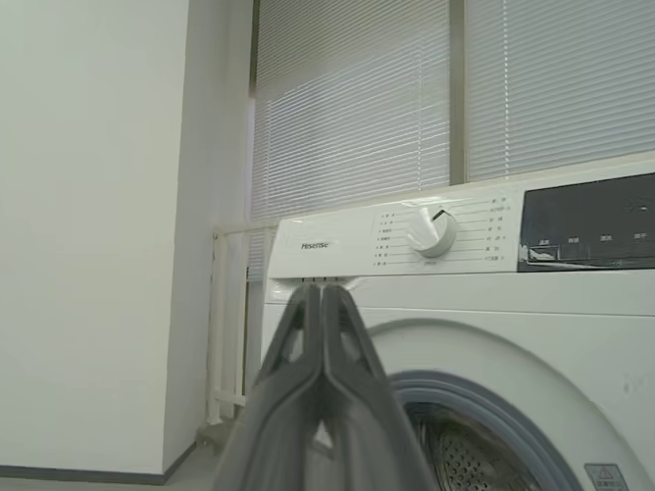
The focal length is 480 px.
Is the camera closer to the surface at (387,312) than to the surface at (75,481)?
yep
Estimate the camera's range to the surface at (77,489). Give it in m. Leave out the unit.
1.470
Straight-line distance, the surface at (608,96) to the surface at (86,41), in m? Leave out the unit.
1.599
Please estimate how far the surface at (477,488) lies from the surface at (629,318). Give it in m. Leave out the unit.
0.232
